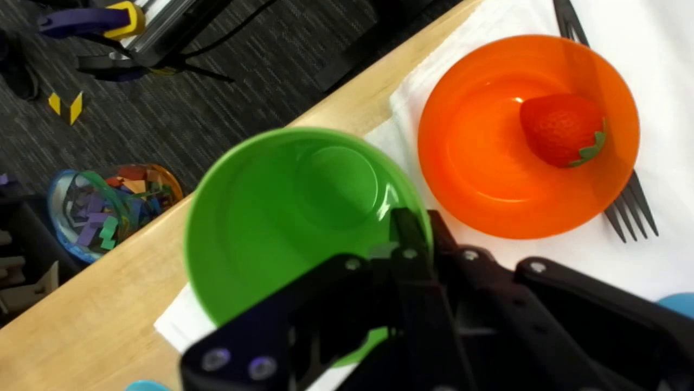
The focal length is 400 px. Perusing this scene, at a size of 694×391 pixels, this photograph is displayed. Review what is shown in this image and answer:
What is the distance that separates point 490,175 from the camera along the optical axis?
0.886ft

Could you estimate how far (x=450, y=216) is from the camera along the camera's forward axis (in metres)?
0.289

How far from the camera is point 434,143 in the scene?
0.259 metres

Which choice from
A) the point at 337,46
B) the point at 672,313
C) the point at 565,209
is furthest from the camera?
the point at 337,46

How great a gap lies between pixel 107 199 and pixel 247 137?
1.458ft

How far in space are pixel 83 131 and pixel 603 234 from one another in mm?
1624

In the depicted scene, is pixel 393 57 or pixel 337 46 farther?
pixel 337 46

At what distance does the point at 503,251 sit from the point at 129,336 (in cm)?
34.0

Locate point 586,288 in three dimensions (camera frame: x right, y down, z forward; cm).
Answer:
(6.6, 2.5, 10.9)

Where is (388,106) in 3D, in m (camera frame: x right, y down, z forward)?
(0.030, -0.065, 0.289)

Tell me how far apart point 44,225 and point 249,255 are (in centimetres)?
151.1

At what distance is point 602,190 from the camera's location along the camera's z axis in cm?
23.2

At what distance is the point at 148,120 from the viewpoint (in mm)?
1361

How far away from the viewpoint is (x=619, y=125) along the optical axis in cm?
22.3

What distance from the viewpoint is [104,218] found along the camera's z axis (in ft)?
3.933

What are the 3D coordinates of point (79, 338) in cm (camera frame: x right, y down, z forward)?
(-25.9, 13.9, 38.6)

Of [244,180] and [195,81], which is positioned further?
[195,81]

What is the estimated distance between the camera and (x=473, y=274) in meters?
0.116

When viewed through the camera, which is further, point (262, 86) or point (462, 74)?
point (262, 86)

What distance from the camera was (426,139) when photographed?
252 millimetres

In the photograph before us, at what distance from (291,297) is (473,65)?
205 mm

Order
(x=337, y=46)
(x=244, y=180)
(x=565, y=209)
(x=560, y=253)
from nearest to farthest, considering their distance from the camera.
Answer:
(x=244, y=180) < (x=565, y=209) < (x=560, y=253) < (x=337, y=46)

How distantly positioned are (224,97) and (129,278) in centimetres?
102.6
